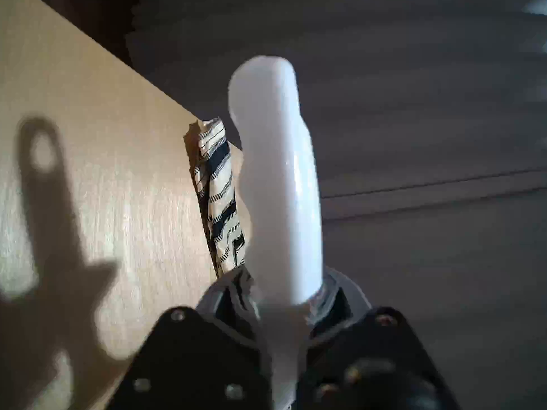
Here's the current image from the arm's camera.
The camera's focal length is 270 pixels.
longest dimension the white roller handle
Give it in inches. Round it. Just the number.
3
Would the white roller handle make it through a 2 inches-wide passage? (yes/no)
Yes
